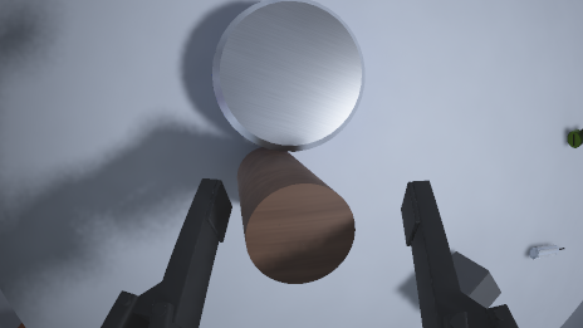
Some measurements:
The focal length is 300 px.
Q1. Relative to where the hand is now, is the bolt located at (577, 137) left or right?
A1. Right.

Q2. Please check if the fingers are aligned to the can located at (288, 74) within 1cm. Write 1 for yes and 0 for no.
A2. 0

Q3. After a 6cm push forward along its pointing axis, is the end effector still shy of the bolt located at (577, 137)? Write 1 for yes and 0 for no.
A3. 1

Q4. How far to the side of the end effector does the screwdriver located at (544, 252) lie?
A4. Right by 27cm.

